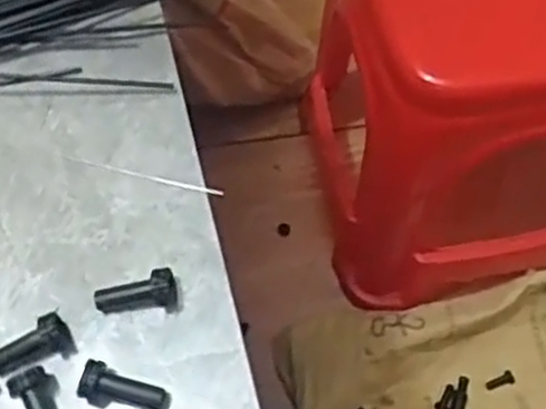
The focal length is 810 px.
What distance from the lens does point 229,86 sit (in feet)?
4.26

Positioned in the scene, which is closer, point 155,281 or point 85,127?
point 155,281

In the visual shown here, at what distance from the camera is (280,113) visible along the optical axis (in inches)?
56.83

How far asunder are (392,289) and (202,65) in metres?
0.46

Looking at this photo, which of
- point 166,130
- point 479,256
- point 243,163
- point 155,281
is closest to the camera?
point 155,281

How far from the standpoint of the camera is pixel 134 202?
1.352ft

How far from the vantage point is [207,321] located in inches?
15.24

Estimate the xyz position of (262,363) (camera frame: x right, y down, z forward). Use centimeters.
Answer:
(-1.6, 24.1, 123.0)

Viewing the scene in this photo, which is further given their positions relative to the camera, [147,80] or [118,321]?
[147,80]

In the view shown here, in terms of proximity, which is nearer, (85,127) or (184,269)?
(184,269)

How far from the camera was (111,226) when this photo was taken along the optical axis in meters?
0.41

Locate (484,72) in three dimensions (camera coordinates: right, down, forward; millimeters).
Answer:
(298, -186, 1151)

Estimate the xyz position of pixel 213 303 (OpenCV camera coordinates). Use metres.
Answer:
(-0.029, 0.048, 0.390)

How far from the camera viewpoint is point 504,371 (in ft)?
3.93

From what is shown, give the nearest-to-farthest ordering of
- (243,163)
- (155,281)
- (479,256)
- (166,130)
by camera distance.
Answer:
1. (155,281)
2. (166,130)
3. (479,256)
4. (243,163)

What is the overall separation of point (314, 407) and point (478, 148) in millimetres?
446

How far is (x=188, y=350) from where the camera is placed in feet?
1.25

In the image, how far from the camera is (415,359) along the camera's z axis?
117.9 cm

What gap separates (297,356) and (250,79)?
1.482 feet

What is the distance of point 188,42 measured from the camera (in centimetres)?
115.9

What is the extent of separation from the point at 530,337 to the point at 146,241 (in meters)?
0.94

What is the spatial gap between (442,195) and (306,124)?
0.38 metres

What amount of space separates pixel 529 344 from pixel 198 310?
3.074 ft
